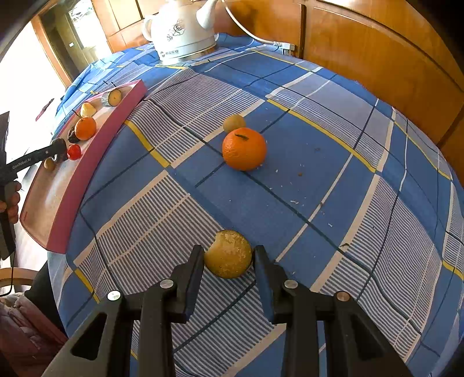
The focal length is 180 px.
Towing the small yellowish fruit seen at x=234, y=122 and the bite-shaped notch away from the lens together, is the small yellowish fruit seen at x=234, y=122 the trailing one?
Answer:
No.
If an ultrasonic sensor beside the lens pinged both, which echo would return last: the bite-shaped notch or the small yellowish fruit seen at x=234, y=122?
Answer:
The small yellowish fruit.
